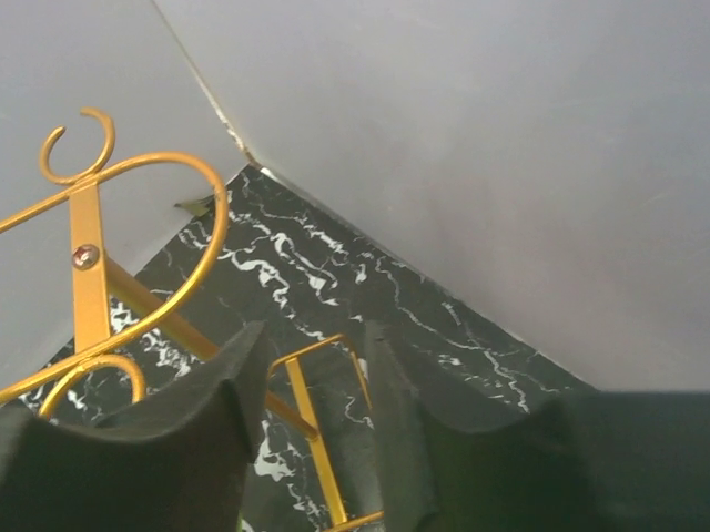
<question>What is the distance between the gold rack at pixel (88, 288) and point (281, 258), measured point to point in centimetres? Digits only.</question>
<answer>39.5</answer>
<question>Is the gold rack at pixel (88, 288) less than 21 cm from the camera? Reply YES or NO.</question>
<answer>YES.</answer>
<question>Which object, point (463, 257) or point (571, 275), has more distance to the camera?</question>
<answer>point (463, 257)</answer>
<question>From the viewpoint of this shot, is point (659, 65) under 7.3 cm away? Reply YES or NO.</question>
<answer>NO.</answer>
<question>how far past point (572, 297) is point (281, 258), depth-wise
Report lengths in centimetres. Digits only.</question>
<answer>23.1</answer>
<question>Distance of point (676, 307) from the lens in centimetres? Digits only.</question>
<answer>24.9</answer>
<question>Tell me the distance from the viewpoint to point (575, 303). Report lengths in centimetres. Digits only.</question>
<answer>32.0</answer>
